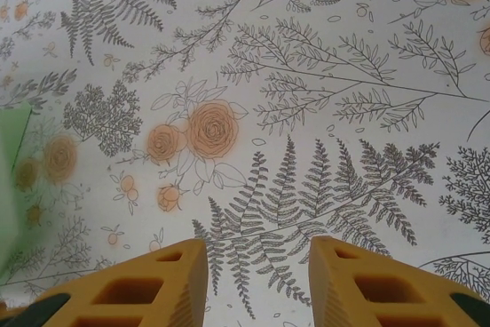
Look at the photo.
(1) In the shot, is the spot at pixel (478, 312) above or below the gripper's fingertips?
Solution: below
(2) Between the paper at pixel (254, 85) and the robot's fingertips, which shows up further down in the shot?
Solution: the robot's fingertips
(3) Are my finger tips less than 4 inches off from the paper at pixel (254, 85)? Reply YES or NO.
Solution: NO
